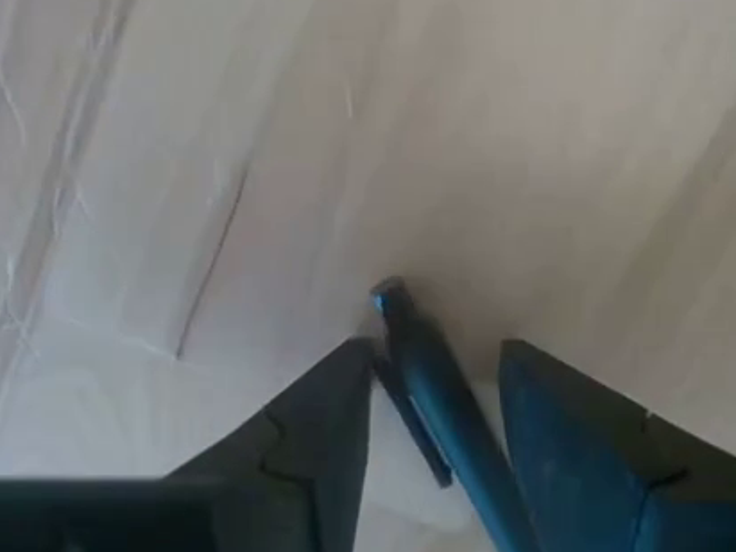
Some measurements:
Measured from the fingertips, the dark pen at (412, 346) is 16 mm away.
